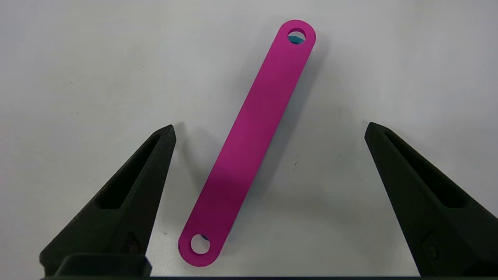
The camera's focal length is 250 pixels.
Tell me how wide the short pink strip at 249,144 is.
2.0 cm
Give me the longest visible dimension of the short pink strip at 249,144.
13.2 cm
